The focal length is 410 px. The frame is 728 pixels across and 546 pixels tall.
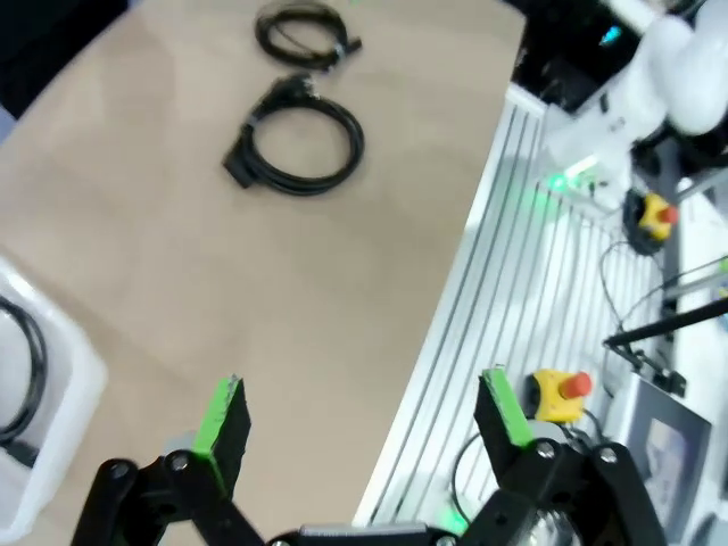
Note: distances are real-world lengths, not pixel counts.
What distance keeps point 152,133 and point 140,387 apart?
0.951ft

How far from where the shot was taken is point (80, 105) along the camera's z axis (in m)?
0.410

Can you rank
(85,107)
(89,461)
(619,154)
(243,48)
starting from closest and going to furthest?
(89,461)
(85,107)
(243,48)
(619,154)

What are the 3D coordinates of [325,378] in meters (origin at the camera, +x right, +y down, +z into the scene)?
(-0.037, 0.098, 0.402)

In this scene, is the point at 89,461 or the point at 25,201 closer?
the point at 89,461

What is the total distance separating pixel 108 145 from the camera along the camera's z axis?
407 mm

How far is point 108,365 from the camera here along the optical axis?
347 mm

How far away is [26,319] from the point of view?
31.4cm

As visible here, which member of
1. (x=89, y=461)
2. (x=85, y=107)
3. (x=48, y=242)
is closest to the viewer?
(x=89, y=461)

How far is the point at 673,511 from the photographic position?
0.553 m

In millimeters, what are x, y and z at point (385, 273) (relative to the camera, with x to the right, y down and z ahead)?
(24, -6, 451)

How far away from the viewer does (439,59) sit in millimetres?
578

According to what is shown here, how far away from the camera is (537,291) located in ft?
2.209

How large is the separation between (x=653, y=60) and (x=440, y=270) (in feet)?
1.742

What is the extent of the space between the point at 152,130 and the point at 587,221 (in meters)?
0.790

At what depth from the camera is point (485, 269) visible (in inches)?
25.88

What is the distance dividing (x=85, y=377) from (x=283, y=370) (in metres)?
0.192

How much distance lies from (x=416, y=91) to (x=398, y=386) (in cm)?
40.1

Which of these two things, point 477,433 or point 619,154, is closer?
point 477,433

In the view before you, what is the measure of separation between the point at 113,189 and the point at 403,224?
33.7 cm

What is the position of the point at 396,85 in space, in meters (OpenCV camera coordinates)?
(0.047, -0.273, 0.537)

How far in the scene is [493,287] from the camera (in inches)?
25.65
